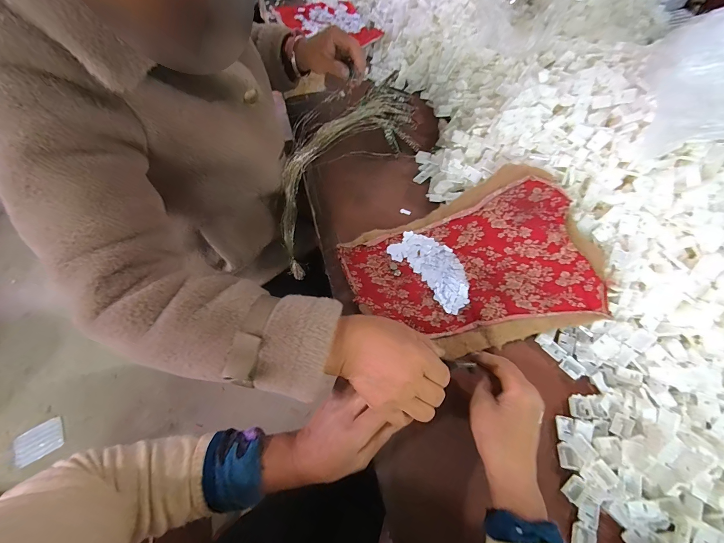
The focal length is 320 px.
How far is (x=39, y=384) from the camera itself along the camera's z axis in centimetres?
109.0

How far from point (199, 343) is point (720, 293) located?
1.938ft

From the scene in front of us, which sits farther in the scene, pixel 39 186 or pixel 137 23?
pixel 137 23

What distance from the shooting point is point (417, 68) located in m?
0.723

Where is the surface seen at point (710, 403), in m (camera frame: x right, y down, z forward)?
(0.395, 0.149, 0.366)

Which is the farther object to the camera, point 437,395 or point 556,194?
point 556,194

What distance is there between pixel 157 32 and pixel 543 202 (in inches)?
21.07

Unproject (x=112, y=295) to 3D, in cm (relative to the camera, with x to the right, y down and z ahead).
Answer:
(-22.5, 2.2, 29.1)

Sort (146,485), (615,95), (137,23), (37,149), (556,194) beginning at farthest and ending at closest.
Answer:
(615,95), (556,194), (137,23), (146,485), (37,149)

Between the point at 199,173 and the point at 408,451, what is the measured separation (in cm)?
44.8

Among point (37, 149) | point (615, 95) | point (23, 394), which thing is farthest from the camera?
point (23, 394)

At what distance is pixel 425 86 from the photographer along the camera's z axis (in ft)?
2.362

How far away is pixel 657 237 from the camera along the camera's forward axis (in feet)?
1.427

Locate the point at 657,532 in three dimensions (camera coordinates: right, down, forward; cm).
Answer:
(31.8, 28.1, 34.7)

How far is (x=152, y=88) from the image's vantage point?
32.9cm

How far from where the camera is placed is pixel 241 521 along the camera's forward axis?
468 millimetres

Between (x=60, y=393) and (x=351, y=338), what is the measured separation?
1302 millimetres

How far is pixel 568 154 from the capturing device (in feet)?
1.548

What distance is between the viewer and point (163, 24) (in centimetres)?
39.0

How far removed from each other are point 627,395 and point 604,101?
431 mm

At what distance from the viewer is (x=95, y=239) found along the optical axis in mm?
292

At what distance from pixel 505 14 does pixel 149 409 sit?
1.390 metres

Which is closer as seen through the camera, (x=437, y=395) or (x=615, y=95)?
(x=437, y=395)
